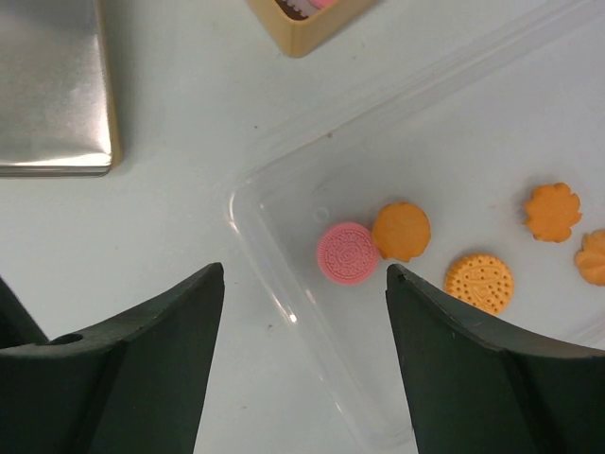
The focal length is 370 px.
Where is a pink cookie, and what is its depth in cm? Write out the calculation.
Pixel: (347, 251)
Edge pixels: (347, 222), (347, 284)
Size in pixels = 284 - 222 = 62 px
Physical size: about 4.4 cm
Depth = focal length * physical size / size in pixels = 370 * 4.4 / 62 = 26.3 cm
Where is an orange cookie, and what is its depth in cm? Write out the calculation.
Pixel: (479, 279)
Edge pixels: (453, 265), (513, 295)
Size in pixels = sqrt((513 - 453)^2 + (295 - 265)^2) = 67 px
Physical size: about 4.8 cm
Depth = focal length * physical size / size in pixels = 370 * 4.8 / 67 = 26.5 cm
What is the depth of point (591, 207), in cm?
27.9
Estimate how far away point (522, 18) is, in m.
0.26
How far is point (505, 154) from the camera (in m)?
0.27
